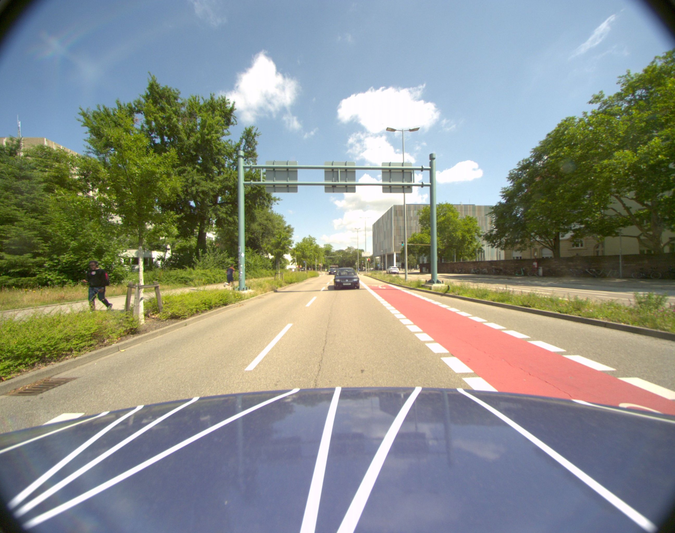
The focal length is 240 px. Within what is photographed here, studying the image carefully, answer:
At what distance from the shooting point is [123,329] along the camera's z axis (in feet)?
17.7

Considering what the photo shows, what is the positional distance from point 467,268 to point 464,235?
29.5 ft

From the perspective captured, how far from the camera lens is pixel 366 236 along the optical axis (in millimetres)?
51404

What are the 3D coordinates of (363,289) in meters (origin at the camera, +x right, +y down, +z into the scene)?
(1.67, 1.41, 16.32)

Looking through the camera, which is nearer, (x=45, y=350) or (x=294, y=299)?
(x=45, y=350)

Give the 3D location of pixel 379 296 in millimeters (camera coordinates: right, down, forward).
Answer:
(2099, 1413, 12214)

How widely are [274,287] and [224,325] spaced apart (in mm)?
8341

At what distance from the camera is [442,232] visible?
51.8 m

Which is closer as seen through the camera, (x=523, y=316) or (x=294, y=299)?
(x=523, y=316)

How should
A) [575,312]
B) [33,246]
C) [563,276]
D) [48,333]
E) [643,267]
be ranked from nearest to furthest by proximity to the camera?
[48,333] < [575,312] < [33,246] < [643,267] < [563,276]

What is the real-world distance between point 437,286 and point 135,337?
492 inches

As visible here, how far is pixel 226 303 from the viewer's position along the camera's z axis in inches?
375

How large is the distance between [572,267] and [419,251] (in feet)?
86.7

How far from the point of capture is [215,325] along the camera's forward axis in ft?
23.6

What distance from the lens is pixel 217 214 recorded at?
857 inches

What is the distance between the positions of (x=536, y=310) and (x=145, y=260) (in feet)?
140

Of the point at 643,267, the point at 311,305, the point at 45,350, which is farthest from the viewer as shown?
the point at 643,267

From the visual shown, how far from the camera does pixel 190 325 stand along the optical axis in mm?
6970

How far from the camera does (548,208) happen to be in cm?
2315

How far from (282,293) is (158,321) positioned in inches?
366

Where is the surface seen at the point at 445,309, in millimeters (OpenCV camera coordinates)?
(3785, 1419, 8435)

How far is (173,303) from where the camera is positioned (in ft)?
24.7

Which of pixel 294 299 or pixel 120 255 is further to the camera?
pixel 120 255
